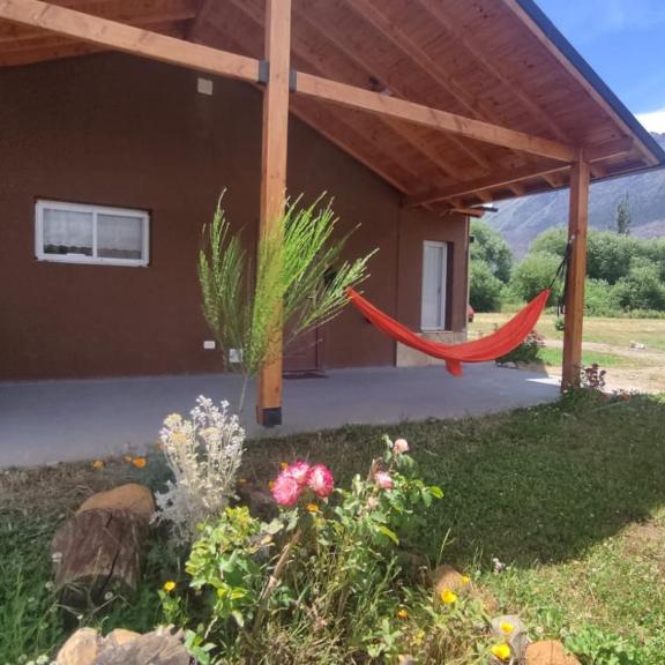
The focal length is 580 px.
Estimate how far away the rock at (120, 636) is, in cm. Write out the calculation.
Edge pixels: (104, 637), (141, 635)
Real span ≈ 8.4 cm
Span in pixels = √((141 - 104)² + (637 - 635)²) = 37 px
Depth = focal length × real span / span in pixels = 580 × 8.4 / 37 = 131.7 cm
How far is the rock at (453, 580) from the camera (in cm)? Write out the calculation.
Edge pixels: (432, 582), (469, 582)
Real span ≈ 13.0 cm
Span in pixels = 469 - 432 = 37 px
Depth = focal length × real span / span in pixels = 580 × 13.0 / 37 = 203.8 cm
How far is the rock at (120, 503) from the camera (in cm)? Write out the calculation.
Edge pixels: (80, 505), (155, 510)
Real span ≈ 26.8 cm
Span in pixels = √((155 - 80)² + (510 - 505)²) = 75 px
Depth = focal length × real span / span in pixels = 580 × 26.8 / 75 = 207.3 cm
